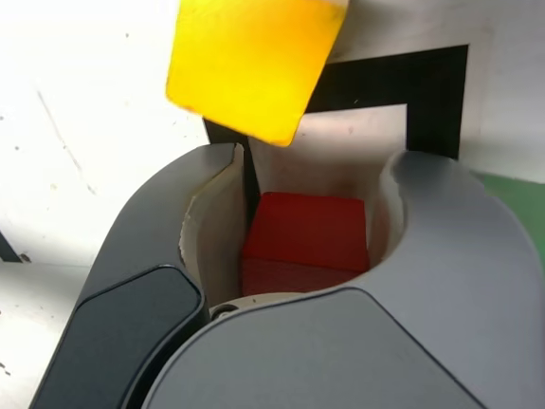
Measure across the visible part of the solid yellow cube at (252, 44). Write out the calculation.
Physical size ≈ 4.0 cm
Opposite edges: (176, 20), (323, 68)
Size in pixels = sqrt((323 - 176)^2 + (68 - 20)^2) = 155 px
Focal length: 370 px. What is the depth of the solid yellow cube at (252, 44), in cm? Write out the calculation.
Distance = focal length * physical size / size in pixels = 370 * 4.0 / 155 = 9.5 cm
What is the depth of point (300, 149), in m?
0.153
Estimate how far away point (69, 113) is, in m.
0.175
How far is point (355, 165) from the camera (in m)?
0.150
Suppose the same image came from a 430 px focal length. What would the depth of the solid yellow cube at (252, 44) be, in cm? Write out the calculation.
Distance = focal length * physical size / size in pixels = 430 * 4.0 / 155 = 11.1 cm
